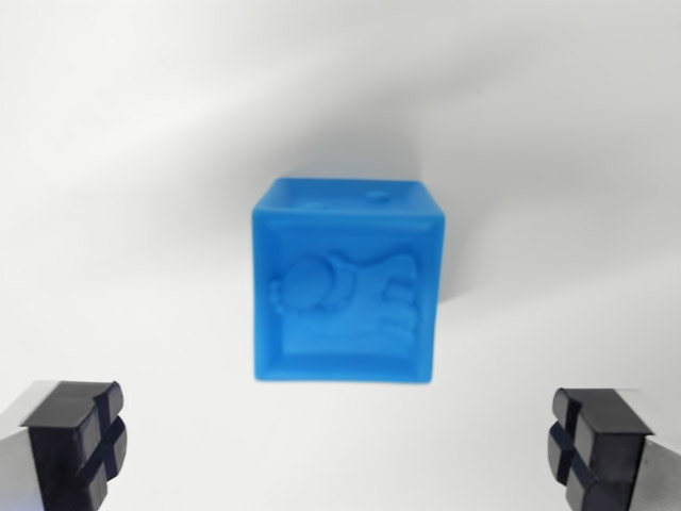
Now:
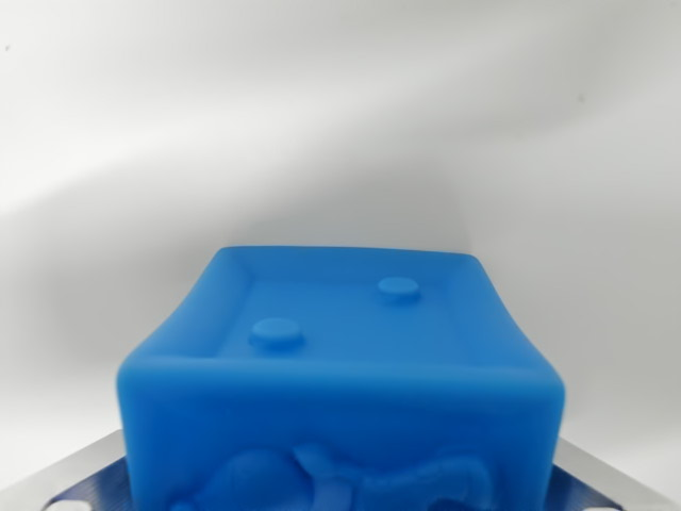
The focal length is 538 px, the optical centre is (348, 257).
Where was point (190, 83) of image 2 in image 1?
[263, 85]
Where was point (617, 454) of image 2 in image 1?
[510, 307]
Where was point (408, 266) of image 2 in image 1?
[383, 188]
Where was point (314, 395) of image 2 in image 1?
[335, 227]
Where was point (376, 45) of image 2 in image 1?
[365, 64]
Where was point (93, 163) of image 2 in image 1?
[207, 130]
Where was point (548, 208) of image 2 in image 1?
[462, 156]
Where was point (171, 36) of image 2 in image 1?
[254, 60]
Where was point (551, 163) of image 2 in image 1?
[463, 130]
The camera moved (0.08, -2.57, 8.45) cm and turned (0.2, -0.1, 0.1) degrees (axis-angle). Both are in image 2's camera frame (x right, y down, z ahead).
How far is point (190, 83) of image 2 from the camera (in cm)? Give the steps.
In image 1: (263, 85)
Lens distortion: small
Corrected for the turn = (263, 85) rotated by (-0.2, 0.1, -0.1) degrees = (264, 87)
Parallax in x = 264 - 190 = 74 px
Pixels from centre = 264 - 348 = -84 px
Depth = (focal length × move right - pixels from centre × move ahead) / parallax = (538 × 0.08 - (-84) × 8.45) / 74 = (43.04 - (-709.8)) / 74 = 752.84 / 74 = 10.2 cm
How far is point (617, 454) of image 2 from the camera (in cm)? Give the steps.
In image 1: (510, 307)
Lens distortion: small
Corrected for the turn = (510, 307) rotated by (-0.2, 0.1, -0.1) degrees = (511, 309)
Parallax in y = 309 - 454 = -145 px
Pixels from centre = 309 - 257 = 52 px
Depth = (focal length × move down - pixels from centre × move ahead) / parallax = (538 × (-2.57) - 52 × 8.45) / (-145) = (-1382.66 - 439.4) / (-145) = -1822.06 / (-145) = 12.6 cm
